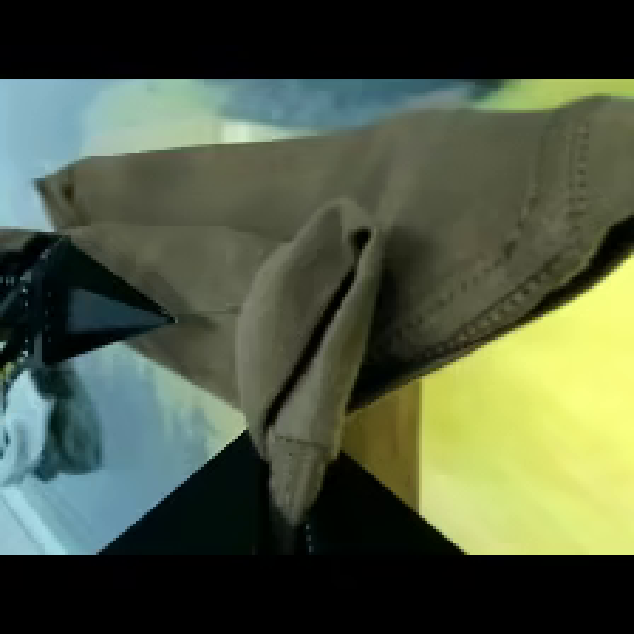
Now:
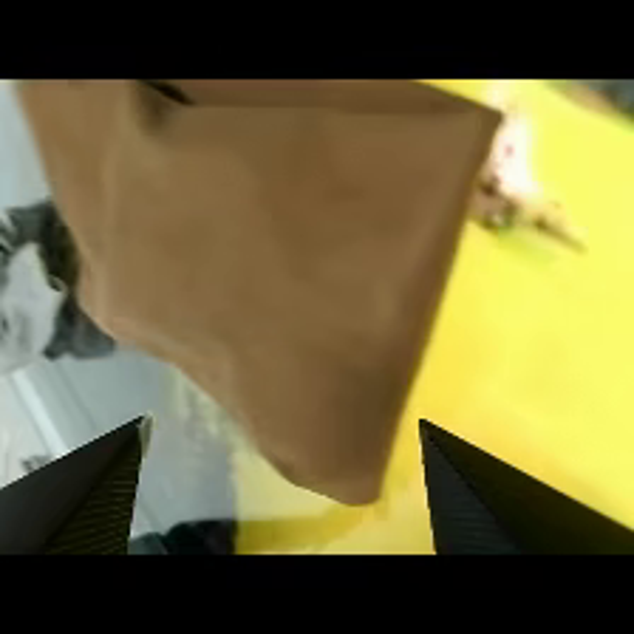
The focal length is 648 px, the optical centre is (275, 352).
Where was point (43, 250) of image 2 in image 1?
[37, 374]
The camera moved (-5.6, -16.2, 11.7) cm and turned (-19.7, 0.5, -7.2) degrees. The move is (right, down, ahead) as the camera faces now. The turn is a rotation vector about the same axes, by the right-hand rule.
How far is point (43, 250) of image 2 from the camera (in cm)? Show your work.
Same point in image 1: (37, 374)
Lens distortion: small
With the camera's turn undone = (37, 374) rotated by (19.7, -0.5, 7.2) degrees = (30, 111)
Disparity in y = 111 − 250 = -139 px
Pixels from centre = 111 − 352 = -241 px
Depth = (focal length × move down − pixels from centre × move ahead) ÷ disparity = (648 × (-16.2) − (-241) × 11.7) ÷ (-139) = (-10497.6 − (-2819.7)) ÷ (-139) = -7677.9 ÷ (-139) = 55.2 cm
